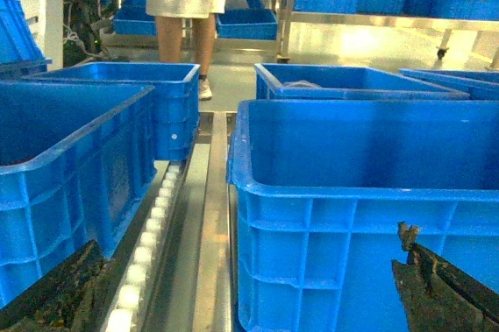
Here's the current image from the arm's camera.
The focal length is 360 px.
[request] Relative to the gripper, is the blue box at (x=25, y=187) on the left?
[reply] yes
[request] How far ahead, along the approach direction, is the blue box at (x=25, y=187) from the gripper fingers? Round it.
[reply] 5 inches
